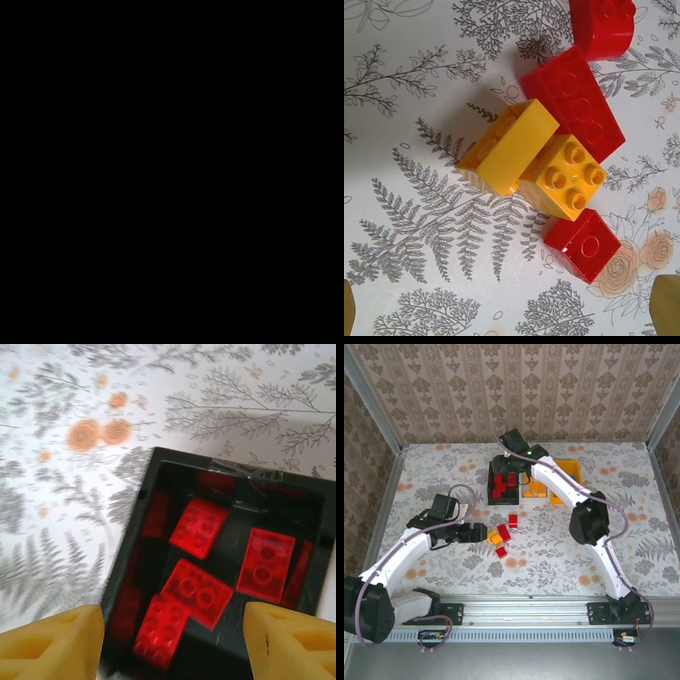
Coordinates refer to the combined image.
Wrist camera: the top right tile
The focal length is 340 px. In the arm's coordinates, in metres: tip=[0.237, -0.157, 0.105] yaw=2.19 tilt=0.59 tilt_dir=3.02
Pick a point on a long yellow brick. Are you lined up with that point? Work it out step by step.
Long yellow brick: at (508, 147)
Spot straight below the gripper: (428, 230)
Offset right in the picture ≈ 0.032 m
Offset up in the picture ≈ 0.043 m
Picture right, in the arm's axes = (cos(yaw), sin(yaw)) = (cos(2.19), sin(2.19)) = (-0.580, 0.814)
Picture up, in the arm's axes = (-sin(yaw), cos(yaw)) = (-0.814, -0.580)
Move = offset right × picture right + offset up × picture up = 0.032 × (-0.580, 0.814) + 0.043 × (-0.814, -0.580) = (-0.054, 0.001) m
Target = tip + move = (0.237, -0.157) + (-0.054, 0.001) = (0.183, -0.156) m
Length of the move = √((-0.054)² + 0.001²) = 0.054 m
Lined up (within 0.02 m)? 0.054 ≥ 0.02, so no
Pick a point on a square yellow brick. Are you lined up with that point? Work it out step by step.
Square yellow brick: at (565, 177)
Spot straight below the gripper: (428, 230)
Offset right in the picture ≈ 0.056 m
Offset up in the picture ≈ 0.028 m
Picture right, in the arm's axes = (cos(yaw), sin(yaw)) = (cos(2.19), sin(2.19)) = (-0.580, 0.814)
Picture up, in the arm's axes = (-sin(yaw), cos(yaw)) = (-0.814, -0.580)
Move = offset right × picture right + offset up × picture up = 0.056 × (-0.580, 0.814) + 0.028 × (-0.814, -0.580) = (-0.055, 0.029) m
Target = tip + move = (0.237, -0.157) + (-0.055, 0.029) = (0.182, -0.128) m
Length of the move = √((-0.055)² + 0.029²) = 0.062 m
Lined up (within 0.02 m)? 0.062 ≥ 0.02, so no
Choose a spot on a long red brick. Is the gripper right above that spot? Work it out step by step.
Long red brick: at (574, 104)
Spot straight below the gripper: (428, 230)
Offset right in the picture ≈ 0.076 m
Offset up in the picture ≈ 0.067 m
Picture right, in the arm's axes = (cos(yaw), sin(yaw)) = (cos(2.19), sin(2.19)) = (-0.580, 0.814)
Picture up, in the arm's axes = (-sin(yaw), cos(yaw)) = (-0.814, -0.580)
Move = offset right × picture right + offset up × picture up = 0.076 × (-0.580, 0.814) + 0.067 × (-0.814, -0.580) = (-0.099, 0.023) m
Target = tip + move = (0.237, -0.157) + (-0.099, 0.023) = (0.138, -0.134) m
Length of the move = √((-0.099)² + 0.023²) = 0.102 m
Lined up (within 0.02 m)? 0.102 ≥ 0.02, so no
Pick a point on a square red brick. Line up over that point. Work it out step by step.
Square red brick: at (602, 14)
Spot straight below the gripper: (428, 230)
Offset right in the picture ≈ 0.098 m
Offset up in the picture ≈ 0.120 m
Picture right, in the arm's axes = (cos(yaw), sin(yaw)) = (cos(2.19), sin(2.19)) = (-0.580, 0.814)
Picture up, in the arm's axes = (-sin(yaw), cos(yaw)) = (-0.814, -0.580)
Move = offset right × picture right + offset up × picture up = 0.098 × (-0.580, 0.814) + 0.120 × (-0.814, -0.580) = (-0.155, 0.010) m
Target = tip + move = (0.237, -0.157) + (-0.155, 0.010) = (0.082, -0.147) m
Length of the move = √((-0.155)² + 0.010²) = 0.155 m
Already lined up (within 0.02 m)? 0.155 ≥ 0.02, so no
